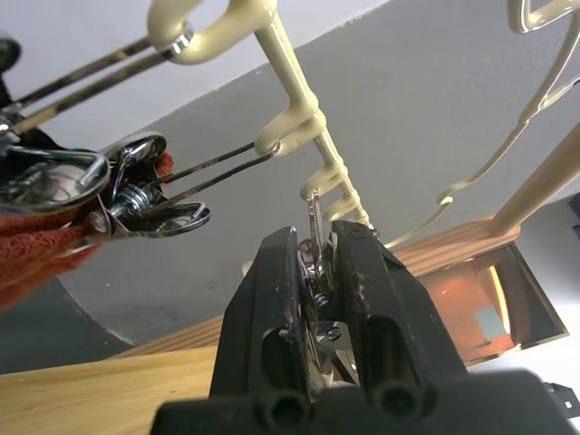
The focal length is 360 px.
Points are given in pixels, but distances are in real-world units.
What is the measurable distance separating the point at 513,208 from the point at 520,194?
0.025 meters

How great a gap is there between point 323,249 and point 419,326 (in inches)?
1.50

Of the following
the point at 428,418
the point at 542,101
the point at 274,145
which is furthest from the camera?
the point at 542,101

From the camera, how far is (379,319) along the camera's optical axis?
0.065 m

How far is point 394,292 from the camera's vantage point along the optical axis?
70mm

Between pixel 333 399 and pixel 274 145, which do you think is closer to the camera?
pixel 333 399

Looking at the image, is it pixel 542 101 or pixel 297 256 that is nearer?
pixel 297 256

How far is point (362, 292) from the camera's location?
0.069 metres

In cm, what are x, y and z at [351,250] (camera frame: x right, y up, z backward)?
(1.4, -0.8, -8.2)

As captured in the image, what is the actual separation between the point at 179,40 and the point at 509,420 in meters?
0.079

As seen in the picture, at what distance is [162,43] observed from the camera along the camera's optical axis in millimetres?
65

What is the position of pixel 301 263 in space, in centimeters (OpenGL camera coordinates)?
(0.3, -1.2, -9.5)

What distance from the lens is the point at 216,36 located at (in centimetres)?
6.5

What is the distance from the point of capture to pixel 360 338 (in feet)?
0.219

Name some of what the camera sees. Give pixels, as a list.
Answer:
- hanger clip (314, 263)

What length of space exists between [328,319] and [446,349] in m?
0.030

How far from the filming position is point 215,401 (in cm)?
5.5

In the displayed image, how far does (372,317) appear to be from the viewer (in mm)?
65
